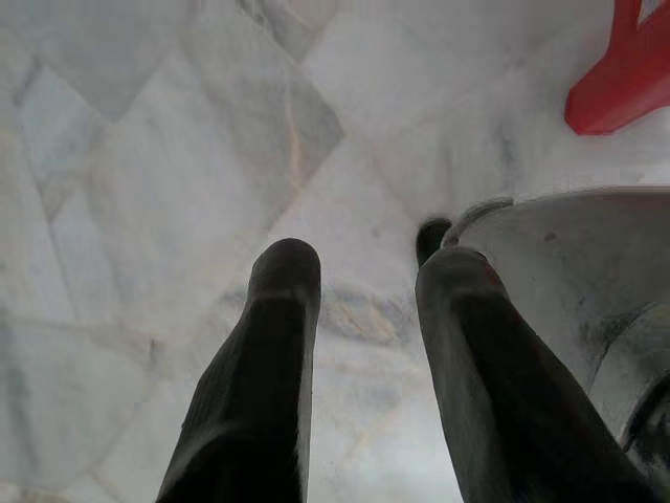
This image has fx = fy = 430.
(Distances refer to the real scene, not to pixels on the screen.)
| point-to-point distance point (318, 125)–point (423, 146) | 6.3 inches. |
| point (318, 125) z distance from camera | 25.3 inches. |
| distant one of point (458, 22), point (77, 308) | Point (77, 308). |
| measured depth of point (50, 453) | 31.1 inches. |
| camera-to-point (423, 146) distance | 24.2 inches. |
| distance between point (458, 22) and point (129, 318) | 27.4 inches. |
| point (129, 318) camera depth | 28.5 inches. |
